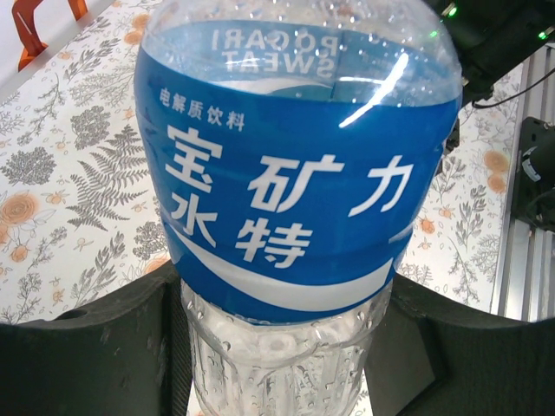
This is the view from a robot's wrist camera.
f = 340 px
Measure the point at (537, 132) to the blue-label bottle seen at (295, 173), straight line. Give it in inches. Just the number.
25.7

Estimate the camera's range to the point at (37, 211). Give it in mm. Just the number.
408

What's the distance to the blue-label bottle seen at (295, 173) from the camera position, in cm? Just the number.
5.0

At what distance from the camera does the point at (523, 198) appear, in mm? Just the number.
481

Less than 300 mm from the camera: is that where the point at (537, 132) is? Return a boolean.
false

